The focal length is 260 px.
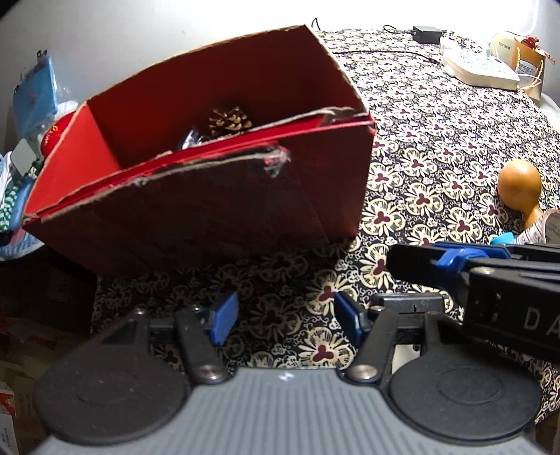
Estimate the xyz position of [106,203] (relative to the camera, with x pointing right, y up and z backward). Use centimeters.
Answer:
(-11.1, 1.8, -13.0)

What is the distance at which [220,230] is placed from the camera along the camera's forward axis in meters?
0.18

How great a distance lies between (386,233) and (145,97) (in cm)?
30.3

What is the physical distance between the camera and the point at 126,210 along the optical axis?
5.53 inches

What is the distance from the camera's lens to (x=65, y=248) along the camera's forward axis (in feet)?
0.55

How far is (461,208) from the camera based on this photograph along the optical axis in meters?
0.22

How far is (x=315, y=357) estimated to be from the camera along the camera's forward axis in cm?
18.2

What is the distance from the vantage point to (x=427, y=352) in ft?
0.21

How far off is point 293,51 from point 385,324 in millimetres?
267

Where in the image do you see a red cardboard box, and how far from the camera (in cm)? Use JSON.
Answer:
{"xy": [217, 209], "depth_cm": 15.8}

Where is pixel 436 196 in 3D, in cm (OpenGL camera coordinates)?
(14.9, 3.6, -23.0)

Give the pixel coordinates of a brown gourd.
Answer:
[519, 185]

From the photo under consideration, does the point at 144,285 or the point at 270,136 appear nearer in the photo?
the point at 270,136

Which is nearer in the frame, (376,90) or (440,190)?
(440,190)

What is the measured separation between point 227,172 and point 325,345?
143 millimetres

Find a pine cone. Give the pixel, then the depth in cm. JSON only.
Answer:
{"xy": [230, 120], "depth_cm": 26.6}

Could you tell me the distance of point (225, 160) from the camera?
0.397ft

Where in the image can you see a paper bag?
[530,66]

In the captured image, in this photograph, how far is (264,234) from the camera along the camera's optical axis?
195 mm

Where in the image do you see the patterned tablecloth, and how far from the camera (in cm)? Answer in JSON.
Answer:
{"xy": [437, 147], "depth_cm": 25.7}

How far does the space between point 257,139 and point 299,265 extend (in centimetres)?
12.5

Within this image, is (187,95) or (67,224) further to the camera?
(187,95)
